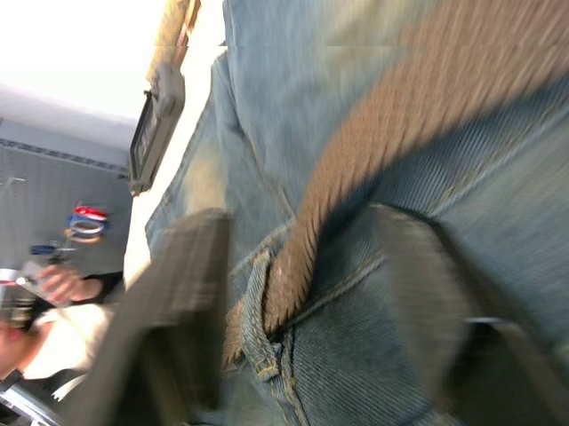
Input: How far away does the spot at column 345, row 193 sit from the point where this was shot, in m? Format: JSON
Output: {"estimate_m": 0.101}
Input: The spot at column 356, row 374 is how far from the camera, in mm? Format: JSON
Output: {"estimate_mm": 99}
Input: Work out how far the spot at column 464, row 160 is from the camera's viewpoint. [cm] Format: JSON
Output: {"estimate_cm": 8.7}
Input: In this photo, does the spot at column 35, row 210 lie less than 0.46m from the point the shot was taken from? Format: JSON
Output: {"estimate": false}
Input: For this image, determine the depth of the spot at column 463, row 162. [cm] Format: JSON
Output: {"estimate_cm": 8.7}
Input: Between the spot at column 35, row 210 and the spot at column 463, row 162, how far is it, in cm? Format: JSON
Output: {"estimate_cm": 110.2}
